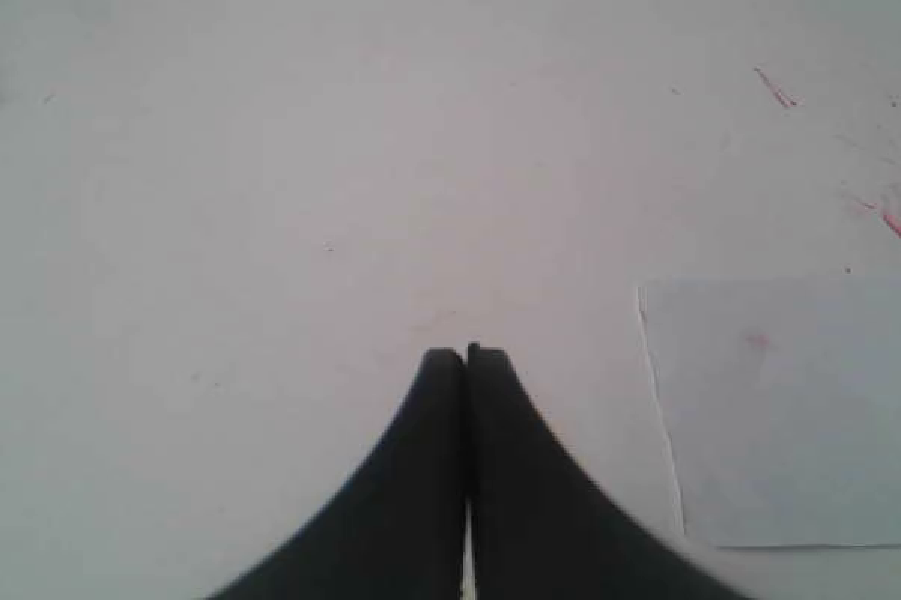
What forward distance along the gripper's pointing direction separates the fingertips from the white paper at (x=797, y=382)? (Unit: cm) 12.4 cm
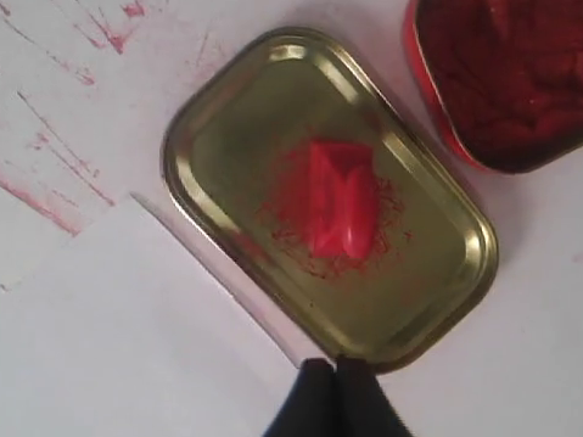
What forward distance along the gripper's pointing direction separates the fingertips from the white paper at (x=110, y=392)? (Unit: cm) 10.6 cm
